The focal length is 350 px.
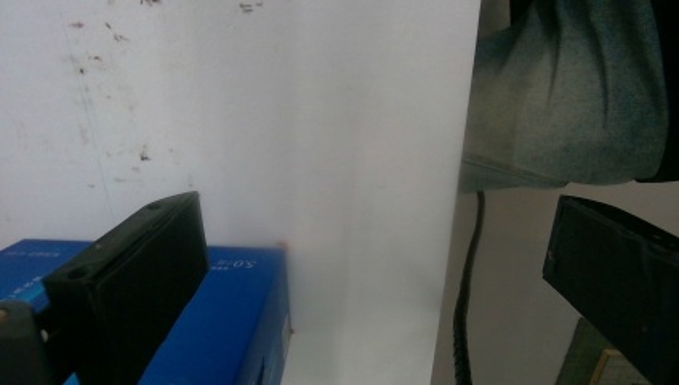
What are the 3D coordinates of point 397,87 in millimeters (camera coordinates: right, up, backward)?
(42, 77, -254)

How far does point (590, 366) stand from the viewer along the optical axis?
3.750 ft

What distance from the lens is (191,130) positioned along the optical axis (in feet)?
0.89

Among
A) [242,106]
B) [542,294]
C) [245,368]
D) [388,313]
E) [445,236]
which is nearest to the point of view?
[245,368]

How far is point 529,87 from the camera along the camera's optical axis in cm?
35.1

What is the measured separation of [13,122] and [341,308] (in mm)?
314

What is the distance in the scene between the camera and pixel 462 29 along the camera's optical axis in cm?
23.9

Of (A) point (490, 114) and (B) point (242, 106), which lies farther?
(A) point (490, 114)

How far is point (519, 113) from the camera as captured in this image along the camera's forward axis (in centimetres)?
35.3

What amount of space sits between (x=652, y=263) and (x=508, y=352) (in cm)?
129.7

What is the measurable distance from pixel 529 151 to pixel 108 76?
0.39 m

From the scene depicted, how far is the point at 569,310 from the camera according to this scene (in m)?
1.08

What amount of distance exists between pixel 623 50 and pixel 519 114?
0.334 feet

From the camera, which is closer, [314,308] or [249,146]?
[249,146]

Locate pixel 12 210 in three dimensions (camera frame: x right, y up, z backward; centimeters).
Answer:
(-28.9, -1.6, -30.4)

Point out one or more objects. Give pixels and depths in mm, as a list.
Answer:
- blue box (233,321): 221 mm

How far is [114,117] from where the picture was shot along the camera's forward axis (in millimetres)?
271

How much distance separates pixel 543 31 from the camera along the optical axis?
0.36 m
